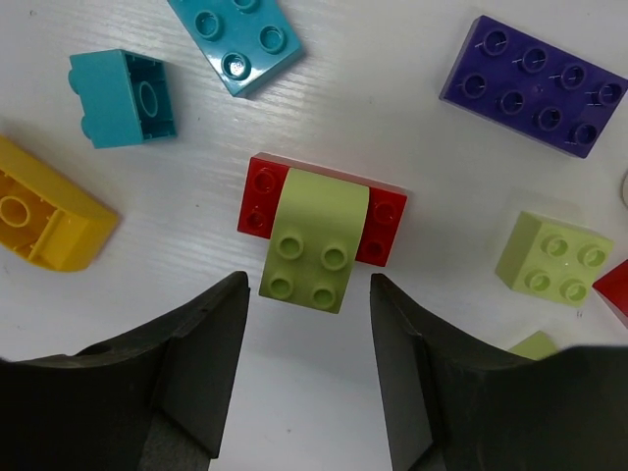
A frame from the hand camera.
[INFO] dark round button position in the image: dark round button not visible
[INFO] point (145,36) z-depth: 154 mm
[INFO] pixel of the lime brick: (314,240)
[INFO] the red brick at (263,196) distance from lens: 158 mm
[INFO] depth of point (130,135): 136 mm
